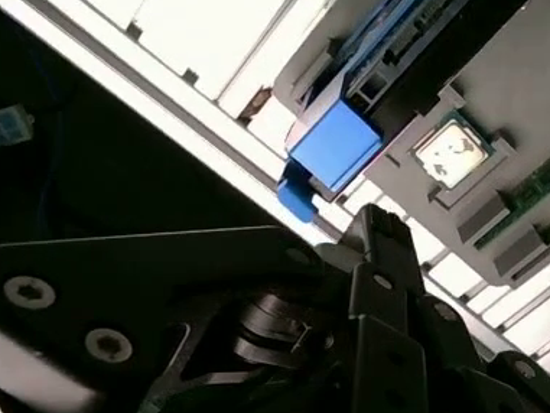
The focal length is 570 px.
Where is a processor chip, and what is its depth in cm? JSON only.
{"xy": [451, 150], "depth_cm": 33.9}
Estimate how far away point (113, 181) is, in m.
1.27
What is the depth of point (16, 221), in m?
1.33
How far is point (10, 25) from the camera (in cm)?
111.2
